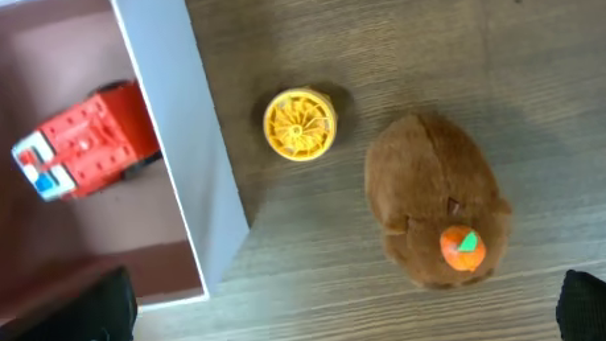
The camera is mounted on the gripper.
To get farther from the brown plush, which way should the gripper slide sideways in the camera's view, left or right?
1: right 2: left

2

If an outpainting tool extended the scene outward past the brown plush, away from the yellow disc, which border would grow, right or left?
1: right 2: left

1

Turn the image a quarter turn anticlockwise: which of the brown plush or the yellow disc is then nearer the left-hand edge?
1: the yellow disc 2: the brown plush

1

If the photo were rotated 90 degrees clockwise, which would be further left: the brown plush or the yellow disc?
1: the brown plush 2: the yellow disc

1

